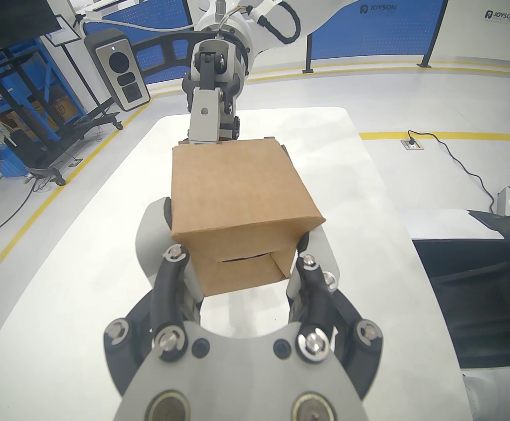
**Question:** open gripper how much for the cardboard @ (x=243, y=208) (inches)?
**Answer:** Somewhere near 2.9 in.

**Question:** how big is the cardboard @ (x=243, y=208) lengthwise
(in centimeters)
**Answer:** I make the cardboard @ (x=243, y=208) about 11.4 cm.

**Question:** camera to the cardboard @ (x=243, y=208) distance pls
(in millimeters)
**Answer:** It's 99 mm away.

